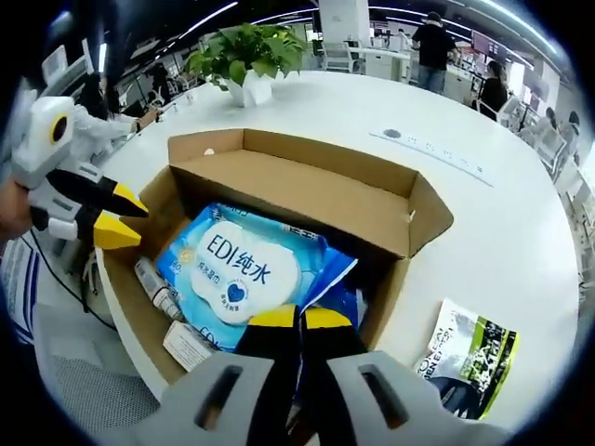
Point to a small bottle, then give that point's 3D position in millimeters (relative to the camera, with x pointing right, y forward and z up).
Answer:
[153, 286], at (-172, 177, -80)

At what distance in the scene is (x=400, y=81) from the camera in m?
2.219

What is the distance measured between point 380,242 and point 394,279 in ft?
0.090

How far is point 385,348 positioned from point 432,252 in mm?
126

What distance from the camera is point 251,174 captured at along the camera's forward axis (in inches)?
8.25

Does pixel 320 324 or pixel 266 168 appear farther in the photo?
pixel 266 168

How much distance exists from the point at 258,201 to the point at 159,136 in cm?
76.7

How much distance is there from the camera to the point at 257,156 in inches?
11.53

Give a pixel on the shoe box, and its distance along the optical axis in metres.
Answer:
(307, 190), 0.185 metres

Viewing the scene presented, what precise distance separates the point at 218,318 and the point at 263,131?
0.943ft

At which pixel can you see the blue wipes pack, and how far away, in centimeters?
[244,269], 14.3 centimeters

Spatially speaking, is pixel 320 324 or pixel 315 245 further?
pixel 315 245

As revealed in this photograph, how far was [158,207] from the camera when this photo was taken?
0.736 ft

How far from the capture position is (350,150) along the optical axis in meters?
0.248

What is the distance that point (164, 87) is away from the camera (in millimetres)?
3705

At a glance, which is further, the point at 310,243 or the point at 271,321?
the point at 310,243

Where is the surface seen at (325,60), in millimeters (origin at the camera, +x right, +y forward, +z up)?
(449, 2390, 2588)

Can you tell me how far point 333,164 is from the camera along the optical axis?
10.54 inches

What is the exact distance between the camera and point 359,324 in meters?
0.122

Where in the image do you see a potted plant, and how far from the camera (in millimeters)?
(244, 58), 389 millimeters

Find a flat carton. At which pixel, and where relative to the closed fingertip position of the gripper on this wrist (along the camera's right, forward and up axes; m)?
(191, 346), offset (-0.092, -0.019, -0.040)

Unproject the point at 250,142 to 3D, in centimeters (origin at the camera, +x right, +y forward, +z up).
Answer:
(-8.6, 32.6, 13.9)

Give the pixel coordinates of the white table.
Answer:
(521,232)
